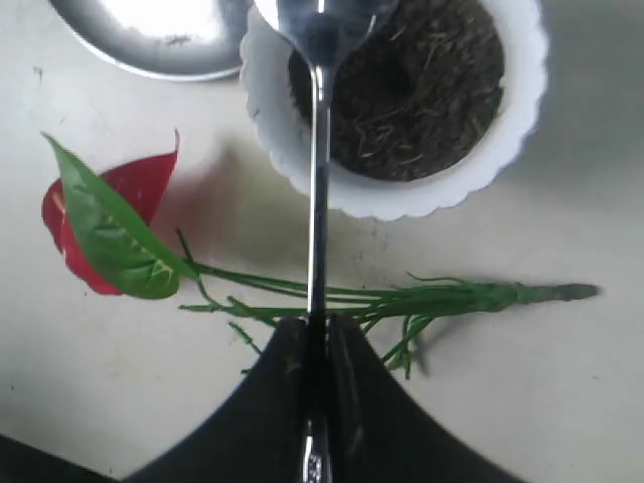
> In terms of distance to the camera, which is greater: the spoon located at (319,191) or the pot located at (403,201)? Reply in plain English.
The pot sits farther back.
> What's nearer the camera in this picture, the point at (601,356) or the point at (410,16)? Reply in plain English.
The point at (410,16) is nearer.
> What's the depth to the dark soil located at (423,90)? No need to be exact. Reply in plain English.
That's 230 mm.
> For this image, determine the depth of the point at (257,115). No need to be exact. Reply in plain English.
Estimated at 222 mm.
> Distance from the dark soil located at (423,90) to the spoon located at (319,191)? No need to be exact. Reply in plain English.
145 mm or so.
